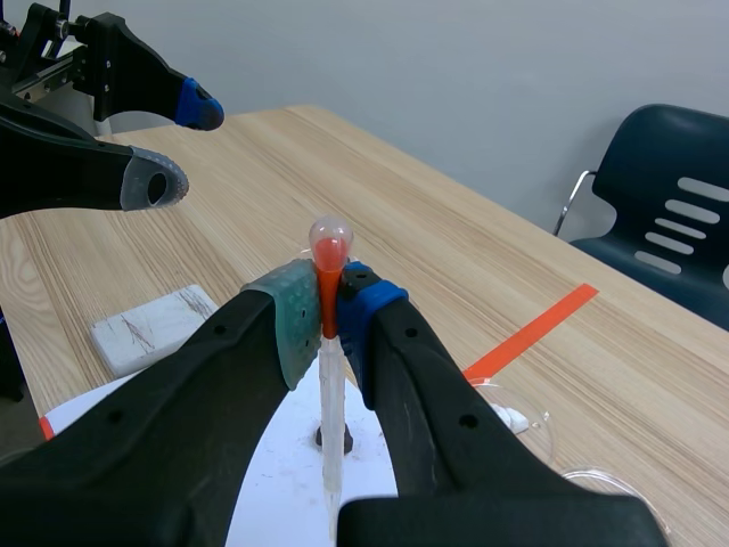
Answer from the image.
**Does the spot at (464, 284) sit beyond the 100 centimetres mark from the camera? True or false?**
False.

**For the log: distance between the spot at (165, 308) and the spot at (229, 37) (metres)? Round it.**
0.87 metres.

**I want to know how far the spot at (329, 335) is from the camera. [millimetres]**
124 millimetres.

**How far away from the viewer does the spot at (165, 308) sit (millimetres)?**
414 millimetres.

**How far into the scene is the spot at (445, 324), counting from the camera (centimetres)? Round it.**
46 centimetres.

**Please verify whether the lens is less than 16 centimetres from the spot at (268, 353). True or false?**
True.

